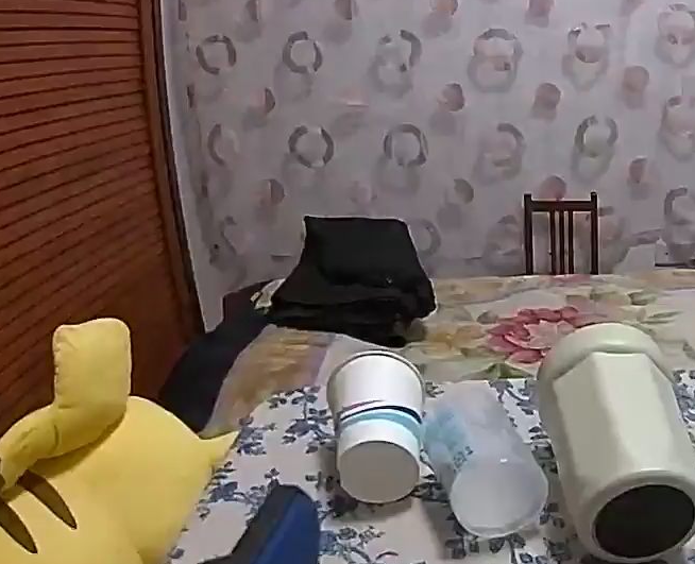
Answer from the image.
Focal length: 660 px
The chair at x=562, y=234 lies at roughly 7 feet from the camera.
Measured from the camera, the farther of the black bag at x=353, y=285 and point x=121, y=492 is the black bag at x=353, y=285.
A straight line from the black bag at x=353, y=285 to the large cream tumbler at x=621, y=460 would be 3 feet long.
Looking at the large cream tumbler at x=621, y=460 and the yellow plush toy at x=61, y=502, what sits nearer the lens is the large cream tumbler.
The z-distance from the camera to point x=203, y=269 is 8 feet.
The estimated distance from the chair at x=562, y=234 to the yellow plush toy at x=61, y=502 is 6 feet.
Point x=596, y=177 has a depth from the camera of 7 feet.
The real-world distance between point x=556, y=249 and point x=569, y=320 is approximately 3 feet.
